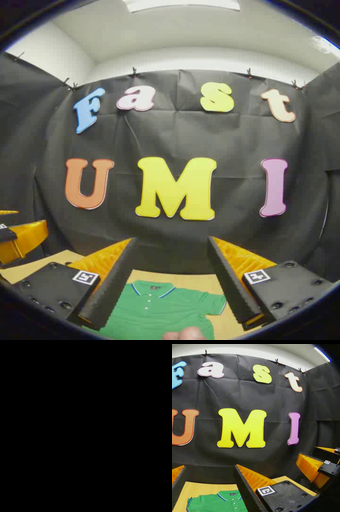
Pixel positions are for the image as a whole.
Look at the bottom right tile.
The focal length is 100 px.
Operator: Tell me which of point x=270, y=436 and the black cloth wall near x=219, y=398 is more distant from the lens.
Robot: point x=270, y=436
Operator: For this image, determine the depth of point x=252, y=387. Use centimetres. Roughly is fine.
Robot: 73 centimetres
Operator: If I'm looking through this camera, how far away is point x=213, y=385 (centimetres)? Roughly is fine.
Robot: 60 centimetres
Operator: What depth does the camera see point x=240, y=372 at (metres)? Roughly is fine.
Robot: 0.72 metres
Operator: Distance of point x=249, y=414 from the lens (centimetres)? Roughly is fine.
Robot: 67 centimetres
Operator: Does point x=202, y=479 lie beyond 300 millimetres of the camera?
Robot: yes
